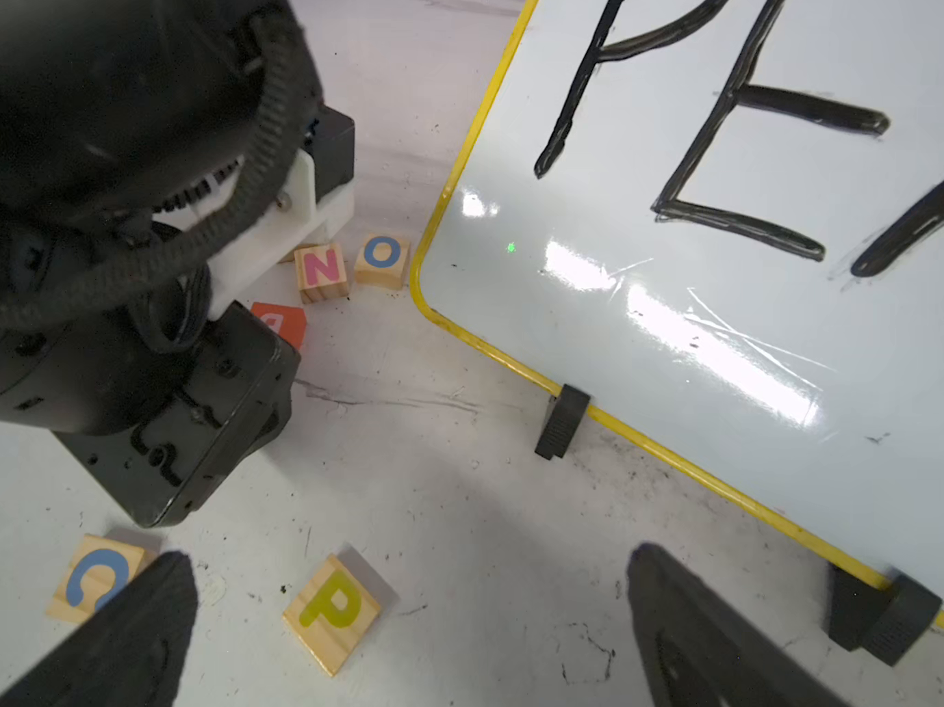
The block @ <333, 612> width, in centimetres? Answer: 3.0 centimetres
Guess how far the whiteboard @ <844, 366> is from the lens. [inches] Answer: 7.4 inches
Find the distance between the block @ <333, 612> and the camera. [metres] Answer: 0.189 metres
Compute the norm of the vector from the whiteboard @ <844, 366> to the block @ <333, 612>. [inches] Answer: 9.1 inches
